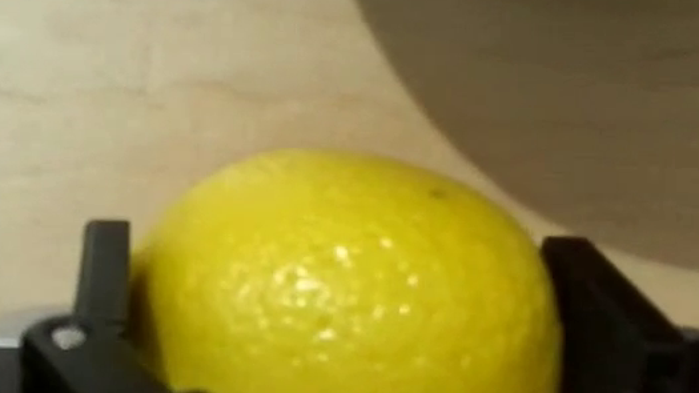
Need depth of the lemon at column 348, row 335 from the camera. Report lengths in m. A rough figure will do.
Looks like 0.14 metres.

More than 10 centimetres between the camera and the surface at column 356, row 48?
yes

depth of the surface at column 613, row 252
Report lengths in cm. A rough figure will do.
Roughly 21 centimetres from the viewpoint.

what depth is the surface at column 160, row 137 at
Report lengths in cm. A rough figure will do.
Looks like 19 centimetres.

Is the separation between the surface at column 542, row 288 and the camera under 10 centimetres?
no

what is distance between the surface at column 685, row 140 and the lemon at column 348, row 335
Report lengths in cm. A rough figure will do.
I'd say 10 centimetres.

